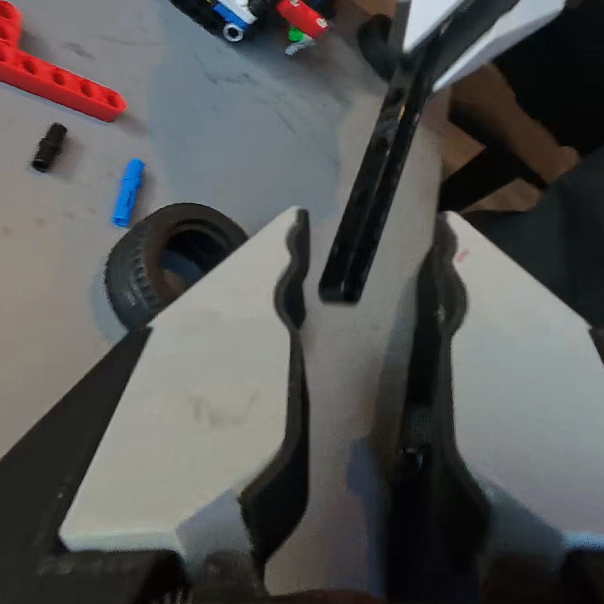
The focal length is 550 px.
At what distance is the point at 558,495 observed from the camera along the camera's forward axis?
6.5 cm

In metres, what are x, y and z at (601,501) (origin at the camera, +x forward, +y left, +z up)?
(0.064, -0.037, -0.024)

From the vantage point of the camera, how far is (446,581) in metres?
0.200

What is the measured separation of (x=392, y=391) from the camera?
24.2 centimetres

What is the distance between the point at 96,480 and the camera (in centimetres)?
7.5

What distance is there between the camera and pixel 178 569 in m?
0.068

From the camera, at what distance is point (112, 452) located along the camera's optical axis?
0.078 m

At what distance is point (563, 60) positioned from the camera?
0.344 metres

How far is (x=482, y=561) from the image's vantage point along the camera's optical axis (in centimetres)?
7.4

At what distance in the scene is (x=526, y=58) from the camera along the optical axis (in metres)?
0.357

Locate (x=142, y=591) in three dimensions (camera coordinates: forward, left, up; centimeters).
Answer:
(6.3, 1.6, -3.0)
